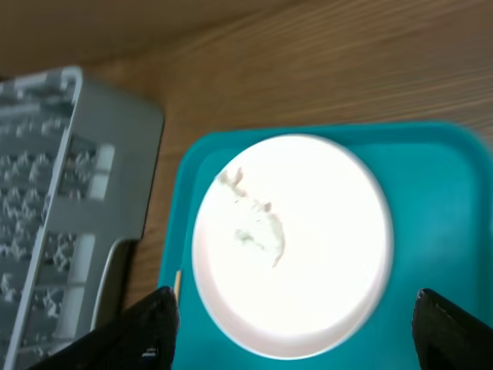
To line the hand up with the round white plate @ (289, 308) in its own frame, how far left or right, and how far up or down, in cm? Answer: The in-plane displacement from the gripper axis to the round white plate @ (289, 308) amounts to 0.5 centimeters to the left and 14.4 centimeters down.
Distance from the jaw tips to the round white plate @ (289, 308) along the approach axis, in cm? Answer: The approach depth from the fingertips to the round white plate @ (289, 308) is about 14.3 centimeters.
